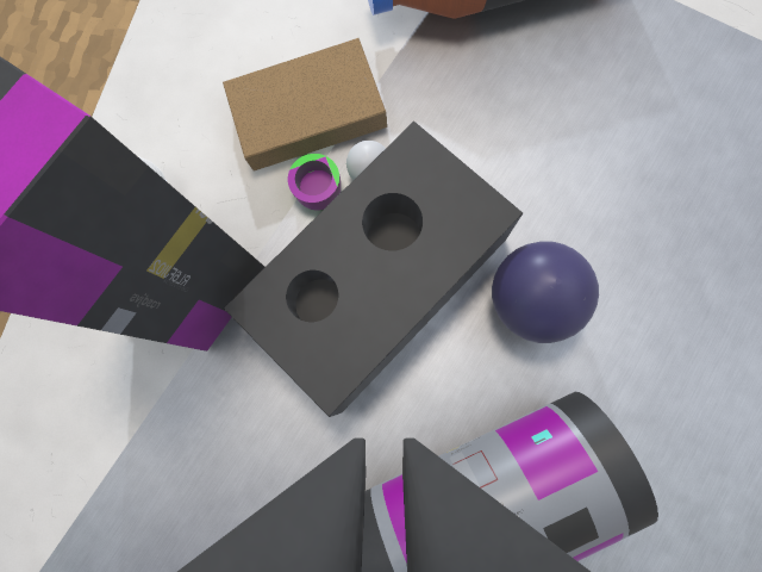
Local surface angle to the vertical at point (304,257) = 90°
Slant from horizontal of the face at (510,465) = 38°
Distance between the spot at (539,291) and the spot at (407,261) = 2.7 inches
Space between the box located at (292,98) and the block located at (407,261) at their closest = 1.1 inches
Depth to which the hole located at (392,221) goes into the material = 1.3 inches
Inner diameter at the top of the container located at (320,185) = 0.9 inches
